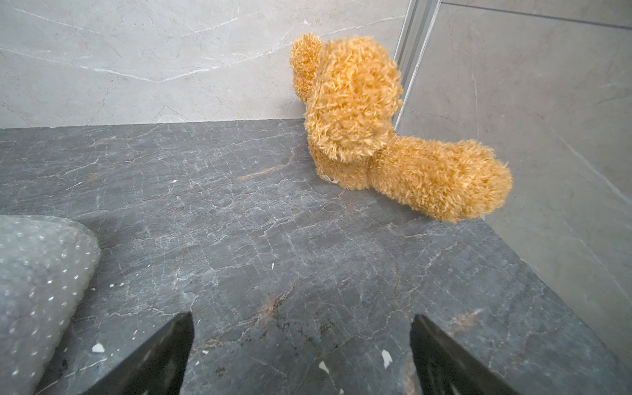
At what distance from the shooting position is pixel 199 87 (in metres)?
0.393

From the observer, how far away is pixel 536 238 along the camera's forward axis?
10.80 inches

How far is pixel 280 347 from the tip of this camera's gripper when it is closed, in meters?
0.090

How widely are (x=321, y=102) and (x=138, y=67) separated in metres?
0.373

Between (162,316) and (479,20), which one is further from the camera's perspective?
(479,20)

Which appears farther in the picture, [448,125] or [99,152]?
[448,125]

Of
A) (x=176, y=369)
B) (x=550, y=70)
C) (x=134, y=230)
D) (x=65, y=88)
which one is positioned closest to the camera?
(x=176, y=369)

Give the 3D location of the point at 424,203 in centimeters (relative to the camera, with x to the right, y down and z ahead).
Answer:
(11.4, 0.5, 21.1)

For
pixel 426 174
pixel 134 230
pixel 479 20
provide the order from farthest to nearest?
pixel 479 20
pixel 134 230
pixel 426 174

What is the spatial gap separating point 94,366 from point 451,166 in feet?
0.989

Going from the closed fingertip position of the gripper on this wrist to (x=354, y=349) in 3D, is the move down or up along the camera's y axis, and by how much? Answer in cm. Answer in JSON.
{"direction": "down", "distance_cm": 5.6}

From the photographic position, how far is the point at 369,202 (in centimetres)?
28.1

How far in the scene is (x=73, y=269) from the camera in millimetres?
161

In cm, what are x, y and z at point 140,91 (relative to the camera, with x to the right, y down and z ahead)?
(-28.0, -16.8, 37.6)

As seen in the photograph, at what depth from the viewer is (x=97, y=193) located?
0.857 feet

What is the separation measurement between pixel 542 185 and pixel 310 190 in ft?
0.921

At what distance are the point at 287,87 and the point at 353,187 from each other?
253 mm

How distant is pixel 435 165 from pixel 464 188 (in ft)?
0.096

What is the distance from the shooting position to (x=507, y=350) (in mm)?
174

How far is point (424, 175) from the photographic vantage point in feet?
0.673

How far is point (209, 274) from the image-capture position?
20.1 centimetres

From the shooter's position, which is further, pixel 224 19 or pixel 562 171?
pixel 224 19

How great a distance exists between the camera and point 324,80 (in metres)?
0.151

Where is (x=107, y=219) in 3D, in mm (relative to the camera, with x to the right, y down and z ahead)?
(-211, 22, 235)

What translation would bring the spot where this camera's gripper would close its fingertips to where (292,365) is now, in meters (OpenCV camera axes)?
(-0.010, 0.061, 0.063)

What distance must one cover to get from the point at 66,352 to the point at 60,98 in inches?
15.22

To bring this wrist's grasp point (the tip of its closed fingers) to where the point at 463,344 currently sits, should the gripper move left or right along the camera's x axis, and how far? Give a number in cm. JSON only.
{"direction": "right", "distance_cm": 12.4}
